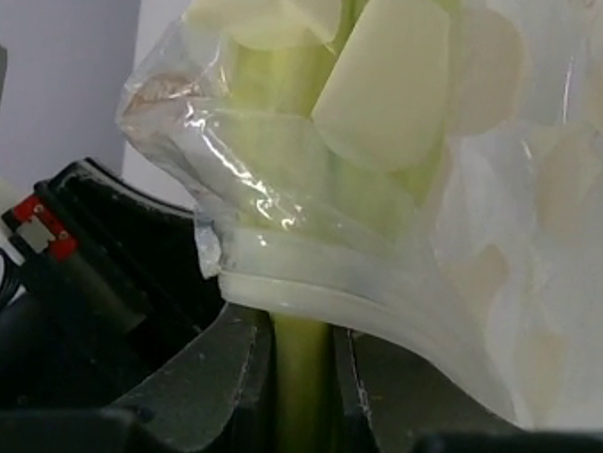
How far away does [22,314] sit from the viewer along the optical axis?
217mm

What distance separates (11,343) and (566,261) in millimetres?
185

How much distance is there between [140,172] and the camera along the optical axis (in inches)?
23.95

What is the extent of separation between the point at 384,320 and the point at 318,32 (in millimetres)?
46

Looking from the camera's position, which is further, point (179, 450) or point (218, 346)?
point (218, 346)

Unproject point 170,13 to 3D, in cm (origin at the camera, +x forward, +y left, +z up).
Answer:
(54.3, 10.3, 16.8)

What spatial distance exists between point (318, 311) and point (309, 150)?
0.024 metres

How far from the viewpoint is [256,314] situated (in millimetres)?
109

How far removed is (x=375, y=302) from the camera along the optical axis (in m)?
0.108

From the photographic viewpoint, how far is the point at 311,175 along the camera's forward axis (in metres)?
0.108

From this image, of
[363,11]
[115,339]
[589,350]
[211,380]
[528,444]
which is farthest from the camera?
[589,350]

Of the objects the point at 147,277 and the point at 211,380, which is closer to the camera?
the point at 211,380

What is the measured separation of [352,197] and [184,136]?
0.093 ft

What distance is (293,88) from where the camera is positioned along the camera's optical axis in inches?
4.33

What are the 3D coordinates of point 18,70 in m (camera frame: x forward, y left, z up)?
(0.632, 0.256, 0.142)

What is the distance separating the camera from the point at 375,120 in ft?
0.358

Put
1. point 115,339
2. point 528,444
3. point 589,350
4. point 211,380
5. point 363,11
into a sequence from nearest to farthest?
point 528,444, point 211,380, point 363,11, point 115,339, point 589,350

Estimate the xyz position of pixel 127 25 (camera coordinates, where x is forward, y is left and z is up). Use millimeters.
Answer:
(668, 167, 194)

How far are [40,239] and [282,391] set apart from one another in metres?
0.131

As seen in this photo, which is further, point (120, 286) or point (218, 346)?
point (120, 286)

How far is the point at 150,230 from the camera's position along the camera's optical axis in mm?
219

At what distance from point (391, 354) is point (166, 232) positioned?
0.137 m

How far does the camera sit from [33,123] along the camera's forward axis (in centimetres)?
65.4
